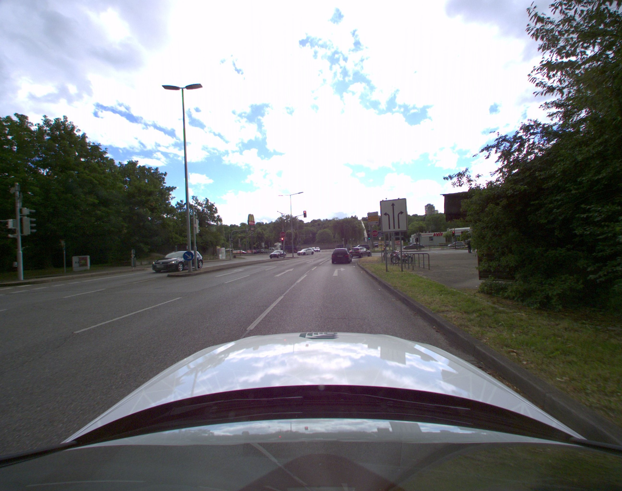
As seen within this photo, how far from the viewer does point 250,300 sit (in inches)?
267

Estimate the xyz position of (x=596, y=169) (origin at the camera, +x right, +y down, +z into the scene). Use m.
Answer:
(4.76, -1.25, 3.95)

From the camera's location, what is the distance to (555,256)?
4714 mm

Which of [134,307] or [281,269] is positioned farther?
[281,269]

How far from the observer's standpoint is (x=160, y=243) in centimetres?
2909

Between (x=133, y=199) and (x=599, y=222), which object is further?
(x=133, y=199)

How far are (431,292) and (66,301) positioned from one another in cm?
1110

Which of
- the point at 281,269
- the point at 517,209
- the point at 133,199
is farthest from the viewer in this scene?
the point at 133,199

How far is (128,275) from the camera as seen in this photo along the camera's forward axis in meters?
14.8

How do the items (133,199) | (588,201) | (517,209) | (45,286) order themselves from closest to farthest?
(588,201), (517,209), (45,286), (133,199)

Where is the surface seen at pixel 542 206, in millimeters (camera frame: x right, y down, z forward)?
(4837, -783, 4952)

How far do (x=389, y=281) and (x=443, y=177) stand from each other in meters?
4.09

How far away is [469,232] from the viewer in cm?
558

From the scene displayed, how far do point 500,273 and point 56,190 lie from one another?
104 feet

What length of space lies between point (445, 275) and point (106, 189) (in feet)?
114

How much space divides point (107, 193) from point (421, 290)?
30.8m

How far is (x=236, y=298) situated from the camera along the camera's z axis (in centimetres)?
698

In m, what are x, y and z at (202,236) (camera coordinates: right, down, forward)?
(-17.02, -1.12, 35.19)

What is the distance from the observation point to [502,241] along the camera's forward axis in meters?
5.47

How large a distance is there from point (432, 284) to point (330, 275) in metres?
5.49

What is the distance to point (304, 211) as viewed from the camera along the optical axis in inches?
1374

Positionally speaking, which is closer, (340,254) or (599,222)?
(599,222)

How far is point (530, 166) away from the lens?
5.04 m
